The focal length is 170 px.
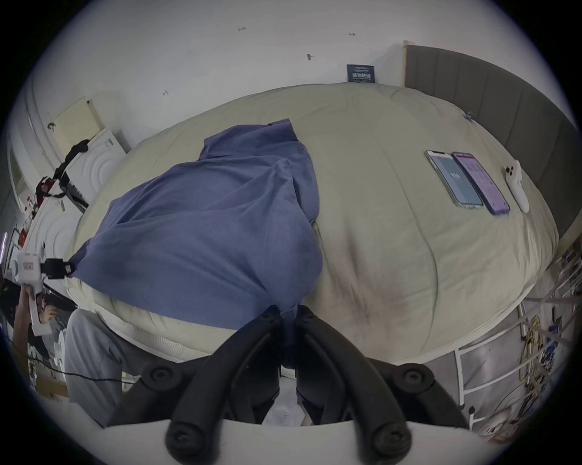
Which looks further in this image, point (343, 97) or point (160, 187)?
point (343, 97)

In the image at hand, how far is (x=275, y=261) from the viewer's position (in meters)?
0.163

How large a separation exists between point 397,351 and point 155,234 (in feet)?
1.128

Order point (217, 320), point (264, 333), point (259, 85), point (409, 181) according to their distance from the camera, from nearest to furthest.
point (264, 333) → point (217, 320) → point (409, 181) → point (259, 85)

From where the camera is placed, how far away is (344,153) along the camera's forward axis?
10.31 inches

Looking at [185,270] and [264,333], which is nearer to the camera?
[264,333]

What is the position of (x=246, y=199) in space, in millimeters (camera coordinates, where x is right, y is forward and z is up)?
(-59, 219, 45)

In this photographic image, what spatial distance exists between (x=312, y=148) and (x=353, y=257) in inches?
8.23

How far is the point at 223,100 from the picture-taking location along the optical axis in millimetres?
825

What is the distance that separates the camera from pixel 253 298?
0.515 ft

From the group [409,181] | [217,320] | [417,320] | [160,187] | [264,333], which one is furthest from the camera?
[160,187]

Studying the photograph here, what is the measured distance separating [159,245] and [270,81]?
1.073 m

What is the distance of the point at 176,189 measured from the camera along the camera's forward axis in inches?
10.70

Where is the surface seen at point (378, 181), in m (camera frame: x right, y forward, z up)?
(0.124, 0.218, 0.074)

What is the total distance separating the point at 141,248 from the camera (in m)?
0.206

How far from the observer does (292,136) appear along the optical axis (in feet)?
0.913

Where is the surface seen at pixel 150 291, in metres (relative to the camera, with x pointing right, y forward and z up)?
(-0.185, 0.169, -0.077)

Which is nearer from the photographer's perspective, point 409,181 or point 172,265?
point 172,265

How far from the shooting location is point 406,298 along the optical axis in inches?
5.30

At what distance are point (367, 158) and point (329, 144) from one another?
0.076 m

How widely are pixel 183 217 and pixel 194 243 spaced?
60 millimetres

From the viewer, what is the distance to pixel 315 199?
21.2 centimetres

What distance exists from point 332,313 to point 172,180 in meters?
0.371
